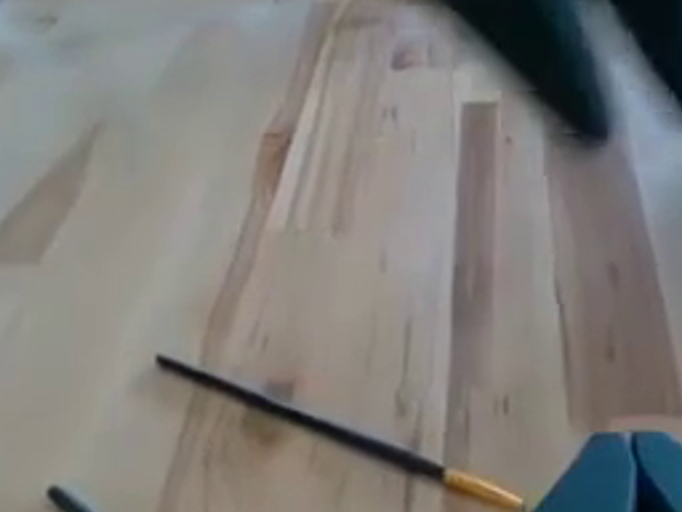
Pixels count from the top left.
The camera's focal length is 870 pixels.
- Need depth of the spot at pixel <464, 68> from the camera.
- 52.2 cm
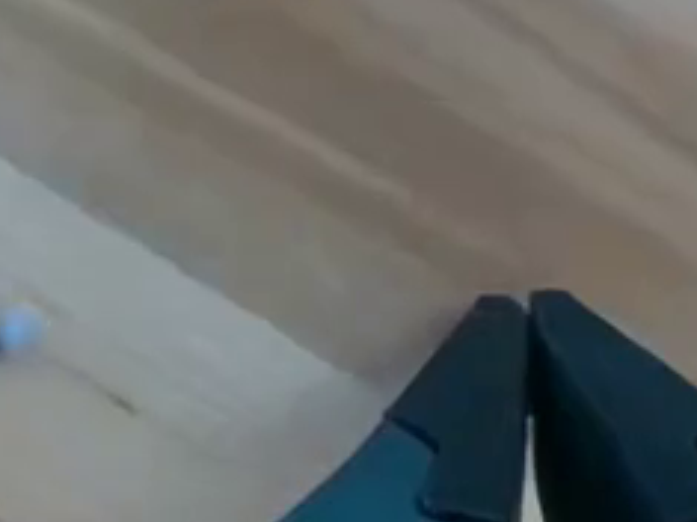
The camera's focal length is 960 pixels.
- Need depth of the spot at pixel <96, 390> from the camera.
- 12.6 cm
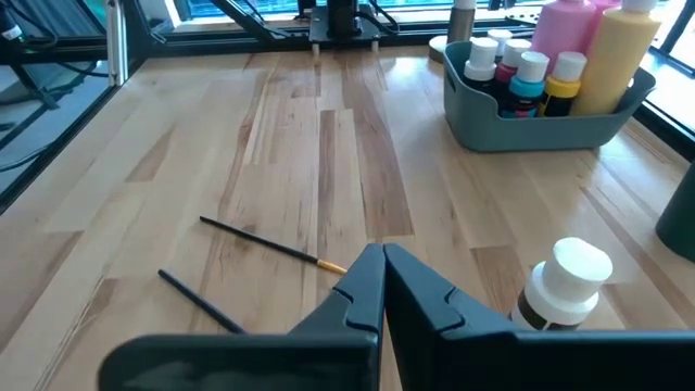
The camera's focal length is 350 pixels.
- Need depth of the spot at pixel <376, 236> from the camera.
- 31.9 cm
